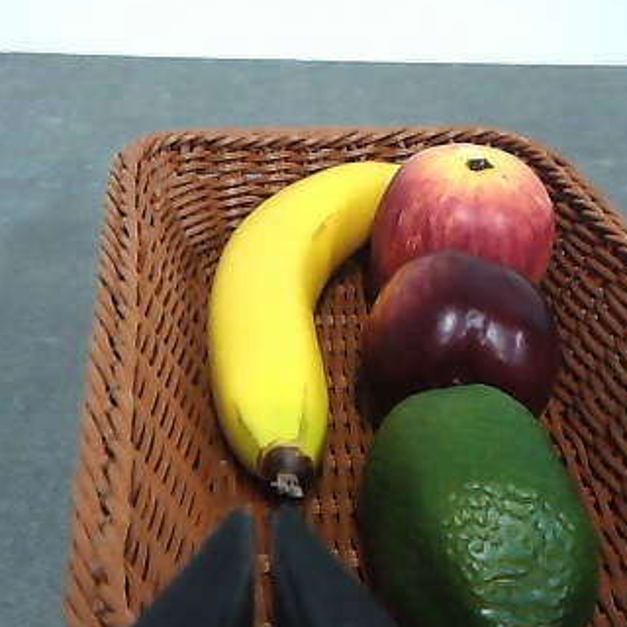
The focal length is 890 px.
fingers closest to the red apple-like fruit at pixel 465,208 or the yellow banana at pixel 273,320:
yellow banana
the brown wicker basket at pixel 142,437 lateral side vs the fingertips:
left
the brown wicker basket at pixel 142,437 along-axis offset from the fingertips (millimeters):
104
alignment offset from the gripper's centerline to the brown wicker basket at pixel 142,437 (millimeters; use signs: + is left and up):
[33, -40]
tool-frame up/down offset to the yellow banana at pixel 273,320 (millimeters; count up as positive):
-31
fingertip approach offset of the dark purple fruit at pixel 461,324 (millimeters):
152
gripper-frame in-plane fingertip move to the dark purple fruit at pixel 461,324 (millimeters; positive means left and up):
[-60, -26]
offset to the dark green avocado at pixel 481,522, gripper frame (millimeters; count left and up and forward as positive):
[-50, -47, 75]
